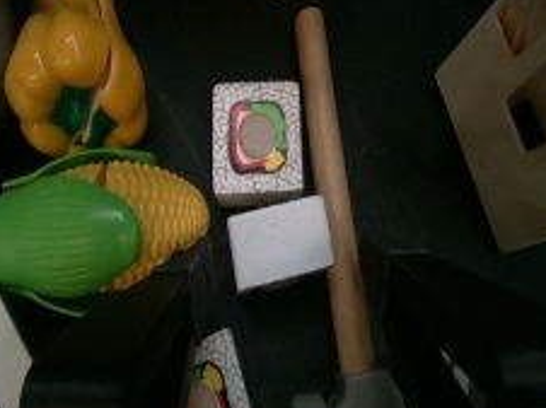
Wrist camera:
If the picture were flipped upside down, would the plain white block at pixel x=279, y=247 be below the yellow pepper at pixel x=73, y=61? Return JSON. -> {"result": "no"}
Seen from the reverse side of a transparent slide of this photo, which side of the yellow pepper at pixel x=73, y=61 is the wooden mallet at pixel x=332, y=187 on: left or right? Return JSON. -> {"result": "left"}
Which way, right or left in the camera view, would the yellow pepper at pixel x=73, y=61 need to slide to close the horizontal gap with the wooden mallet at pixel x=332, y=187? Return JSON. -> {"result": "right"}
